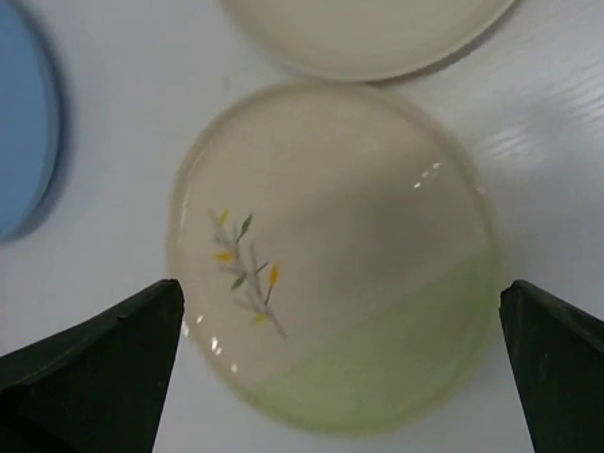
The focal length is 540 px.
sprig plate pixel: (333, 255)
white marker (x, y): can't see any white marker
